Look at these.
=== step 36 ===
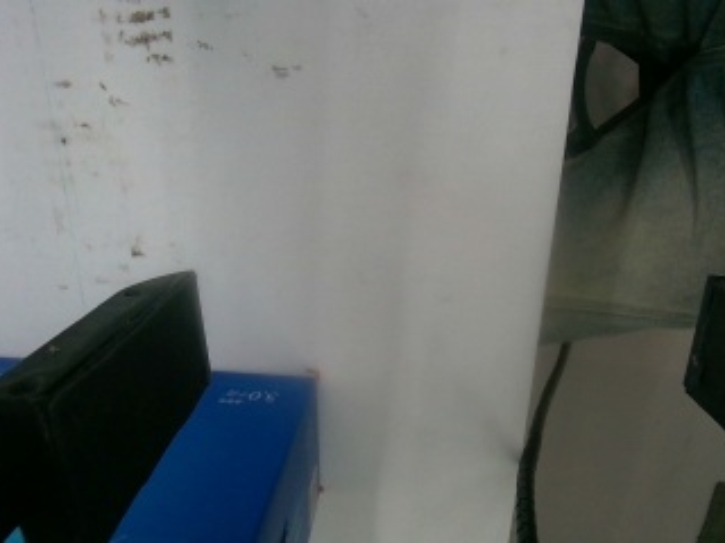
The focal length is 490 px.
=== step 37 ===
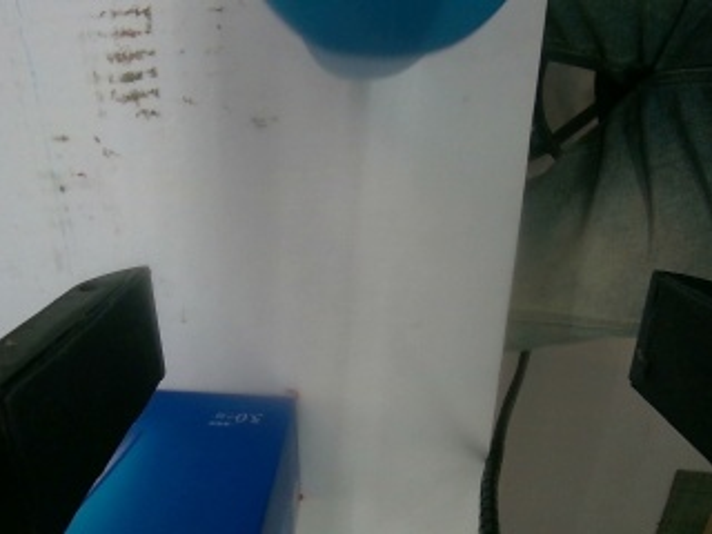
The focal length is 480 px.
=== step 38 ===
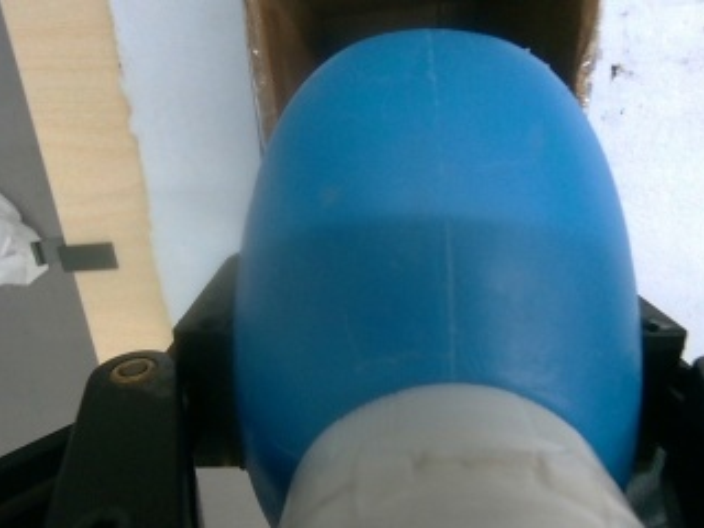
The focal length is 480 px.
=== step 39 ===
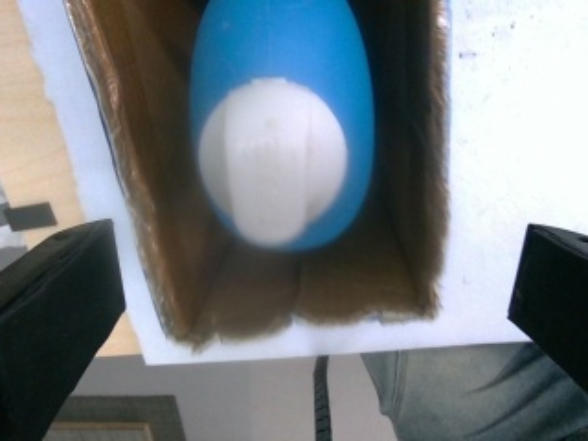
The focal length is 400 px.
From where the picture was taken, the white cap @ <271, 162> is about 10.4cm away.
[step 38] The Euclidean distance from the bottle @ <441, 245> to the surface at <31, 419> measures 146.4cm.
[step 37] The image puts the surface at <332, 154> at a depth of 29.5cm.
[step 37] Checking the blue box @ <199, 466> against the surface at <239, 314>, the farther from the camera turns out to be the surface at <239, 314>.
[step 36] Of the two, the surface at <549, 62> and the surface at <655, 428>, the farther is the surface at <655, 428>.
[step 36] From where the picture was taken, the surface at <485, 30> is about 26.1cm away.
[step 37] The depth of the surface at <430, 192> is 30.1cm.
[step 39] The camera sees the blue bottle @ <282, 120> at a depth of 10.1cm.
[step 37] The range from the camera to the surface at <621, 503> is 116.0cm.
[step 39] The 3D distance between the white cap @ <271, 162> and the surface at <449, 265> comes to 23.8cm.
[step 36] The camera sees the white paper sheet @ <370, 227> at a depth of 29.9cm.
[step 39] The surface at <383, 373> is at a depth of 47.7cm.
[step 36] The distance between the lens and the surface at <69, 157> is 30.5cm.
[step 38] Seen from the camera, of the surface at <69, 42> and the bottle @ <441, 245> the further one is the surface at <69, 42>.
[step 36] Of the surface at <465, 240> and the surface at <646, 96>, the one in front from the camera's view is the surface at <465, 240>.
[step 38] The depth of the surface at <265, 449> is 7.1cm.
